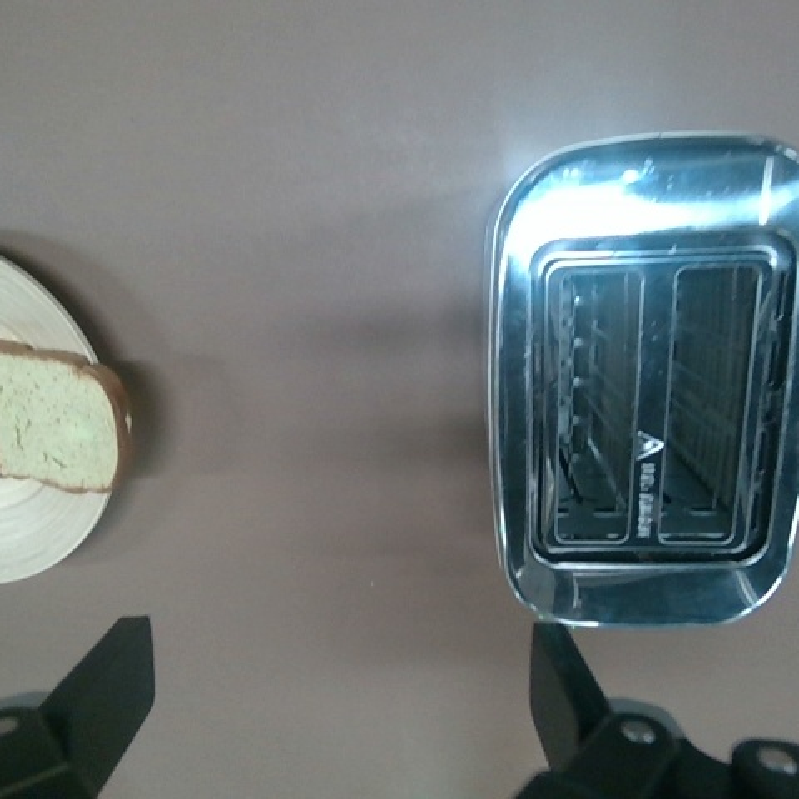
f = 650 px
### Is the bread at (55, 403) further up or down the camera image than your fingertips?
Up.

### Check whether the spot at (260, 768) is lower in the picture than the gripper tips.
Yep.

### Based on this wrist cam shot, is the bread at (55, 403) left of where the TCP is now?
Yep.

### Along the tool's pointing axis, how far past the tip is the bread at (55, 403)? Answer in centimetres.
34.0 cm.

